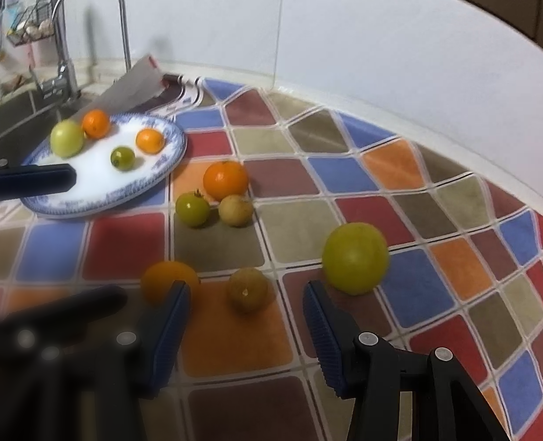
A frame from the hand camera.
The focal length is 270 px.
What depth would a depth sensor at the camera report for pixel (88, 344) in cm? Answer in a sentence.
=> I'd say 13.8 centimetres.
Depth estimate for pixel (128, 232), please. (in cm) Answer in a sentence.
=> That's 21.0 centimetres.
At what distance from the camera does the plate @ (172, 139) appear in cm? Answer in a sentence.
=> It's roughly 30.1 centimetres from the lens.
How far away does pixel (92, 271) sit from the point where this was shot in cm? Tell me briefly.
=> Roughly 17.7 centimetres.
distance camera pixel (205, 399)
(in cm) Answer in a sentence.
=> That's 13.1 centimetres.
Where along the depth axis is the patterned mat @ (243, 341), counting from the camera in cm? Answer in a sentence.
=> It's 16.2 centimetres away.
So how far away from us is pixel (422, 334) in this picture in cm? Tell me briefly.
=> About 17.4 centimetres.
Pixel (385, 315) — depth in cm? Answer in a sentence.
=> The camera is 18.5 centimetres from pixel (385, 315).
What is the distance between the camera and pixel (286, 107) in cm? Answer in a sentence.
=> Its depth is about 35.6 centimetres.
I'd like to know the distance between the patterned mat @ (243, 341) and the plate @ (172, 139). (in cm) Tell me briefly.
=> Just about 24.6 centimetres.
